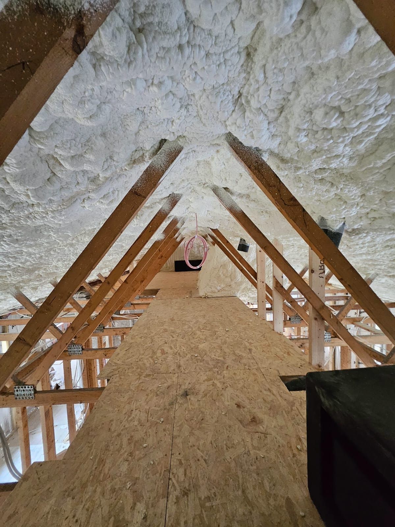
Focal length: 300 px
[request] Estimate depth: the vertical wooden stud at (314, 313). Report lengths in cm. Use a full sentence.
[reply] Measured from the camera, the vertical wooden stud at (314, 313) is 208.7 cm away.
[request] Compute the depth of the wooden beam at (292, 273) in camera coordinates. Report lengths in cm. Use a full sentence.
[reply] The camera sees the wooden beam at (292, 273) at a depth of 210.5 cm.
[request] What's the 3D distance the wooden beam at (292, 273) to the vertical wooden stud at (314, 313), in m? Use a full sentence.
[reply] The real-world distance between the wooden beam at (292, 273) and the vertical wooden stud at (314, 313) is approximately 0.316 m.
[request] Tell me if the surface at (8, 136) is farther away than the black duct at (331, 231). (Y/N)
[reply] N.
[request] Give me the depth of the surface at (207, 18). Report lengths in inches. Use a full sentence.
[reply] The surface at (207, 18) has a depth from the camera of 39.7 in.
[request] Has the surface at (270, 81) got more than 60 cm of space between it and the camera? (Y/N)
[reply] Y.
